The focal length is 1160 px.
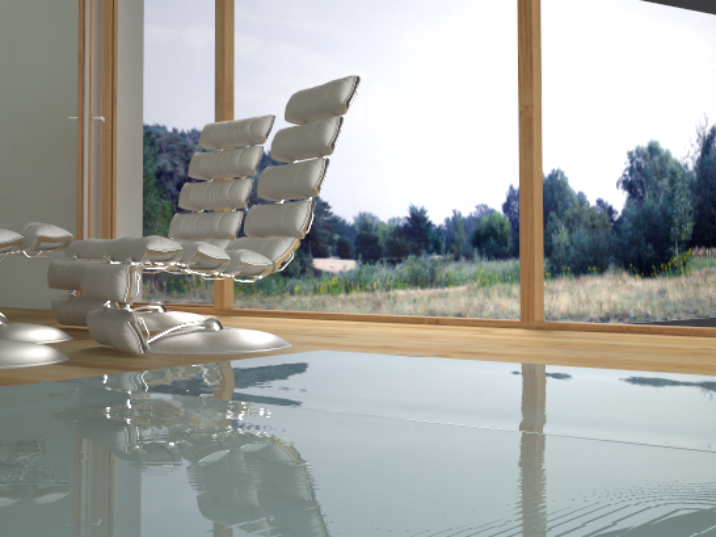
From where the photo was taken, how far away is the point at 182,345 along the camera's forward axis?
3984 millimetres

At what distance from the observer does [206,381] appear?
315 cm

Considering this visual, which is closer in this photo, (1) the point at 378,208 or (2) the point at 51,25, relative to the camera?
(1) the point at 378,208

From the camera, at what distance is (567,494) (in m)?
1.69

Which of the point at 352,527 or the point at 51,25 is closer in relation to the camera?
the point at 352,527

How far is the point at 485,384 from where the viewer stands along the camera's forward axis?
119 inches

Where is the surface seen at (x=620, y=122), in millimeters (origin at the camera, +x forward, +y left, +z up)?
(4681, -1076, 594)

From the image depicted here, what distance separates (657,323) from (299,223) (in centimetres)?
155

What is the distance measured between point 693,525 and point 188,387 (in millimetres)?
1749

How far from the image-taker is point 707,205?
175 inches

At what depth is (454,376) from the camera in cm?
321

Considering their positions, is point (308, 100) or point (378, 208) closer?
point (308, 100)

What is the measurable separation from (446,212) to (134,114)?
2.51 meters

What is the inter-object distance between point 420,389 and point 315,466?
1.03 metres

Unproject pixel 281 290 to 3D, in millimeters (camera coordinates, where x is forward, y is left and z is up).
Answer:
(5905, 384, -109)

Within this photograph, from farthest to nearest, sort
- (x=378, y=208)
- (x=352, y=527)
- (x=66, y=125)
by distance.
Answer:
(x=66, y=125)
(x=378, y=208)
(x=352, y=527)

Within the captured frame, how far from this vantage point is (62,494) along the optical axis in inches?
68.7

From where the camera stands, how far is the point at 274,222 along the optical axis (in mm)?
4197

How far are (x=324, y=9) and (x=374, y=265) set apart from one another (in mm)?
1297

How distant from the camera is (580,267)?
15.8 ft

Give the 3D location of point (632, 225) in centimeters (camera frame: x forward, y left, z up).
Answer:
(466, -111, 17)

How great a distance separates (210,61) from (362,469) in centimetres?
2001

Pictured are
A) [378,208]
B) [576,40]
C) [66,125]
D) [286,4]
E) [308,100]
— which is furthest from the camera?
[66,125]
